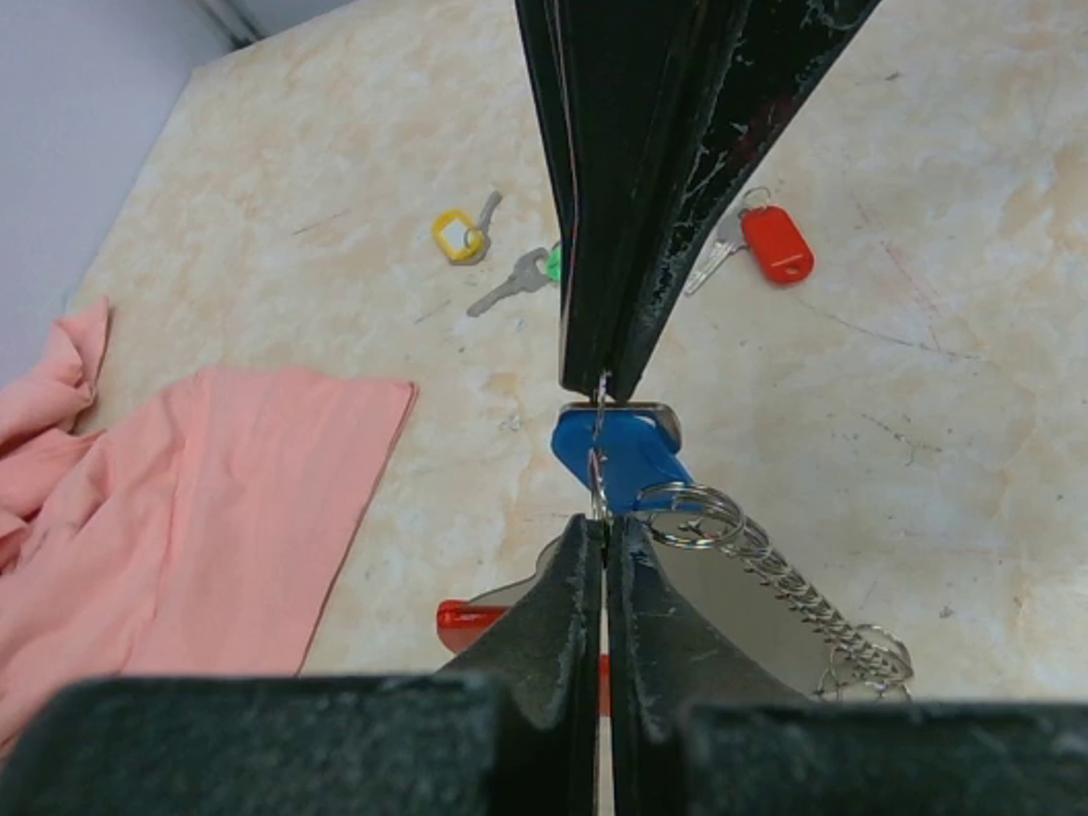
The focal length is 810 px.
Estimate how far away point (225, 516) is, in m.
0.412
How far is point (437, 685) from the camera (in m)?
0.036
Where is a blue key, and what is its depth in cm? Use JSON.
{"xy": [641, 437], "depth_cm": 15.8}
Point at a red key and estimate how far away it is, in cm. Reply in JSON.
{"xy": [779, 246], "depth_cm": 35.1}
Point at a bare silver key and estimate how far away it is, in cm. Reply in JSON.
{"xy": [526, 277], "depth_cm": 41.9}
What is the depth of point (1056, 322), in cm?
29.1
